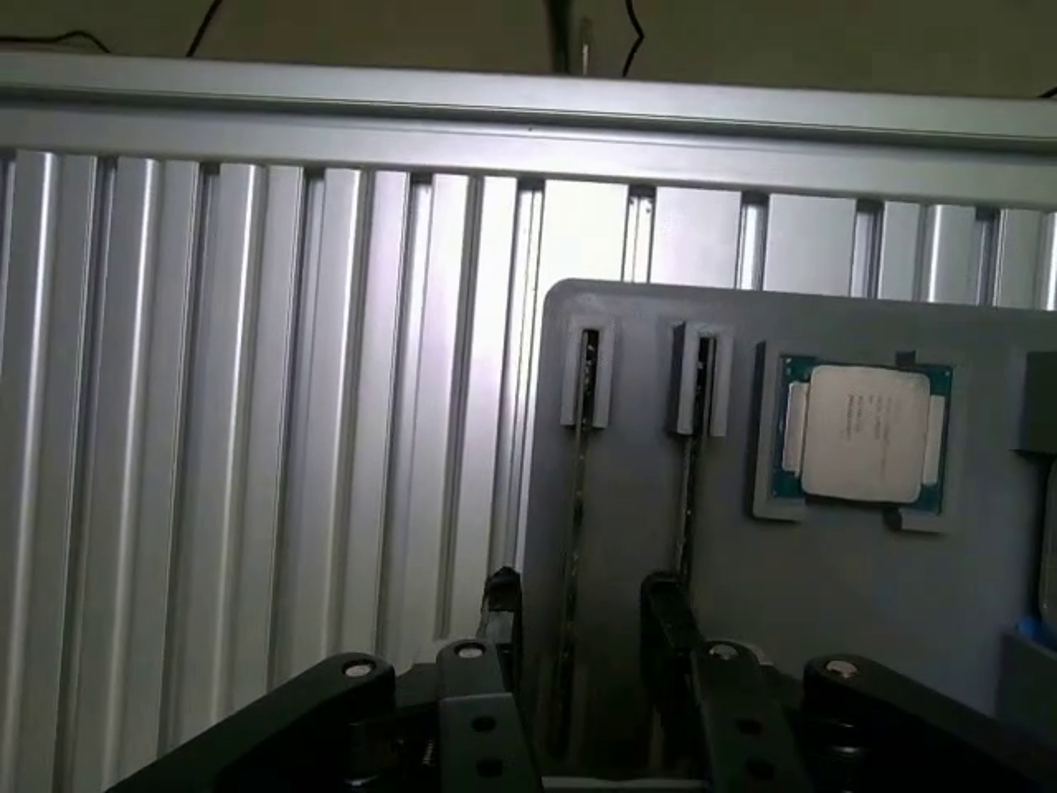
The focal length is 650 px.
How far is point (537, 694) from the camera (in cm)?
22.2
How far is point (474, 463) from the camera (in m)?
0.23
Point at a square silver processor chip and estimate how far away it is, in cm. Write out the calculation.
Location: (867, 413)
Edge pixels: (860, 498), (871, 367)
Size in the image = sqrt((871 - 860)^2 + (498 - 367)^2) = 131 px
Actual size ≈ 4.2 cm
Depth = focal length * actual size / size in the image = 650 * 4.2 / 131 = 20.8 cm
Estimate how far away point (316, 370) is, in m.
0.24
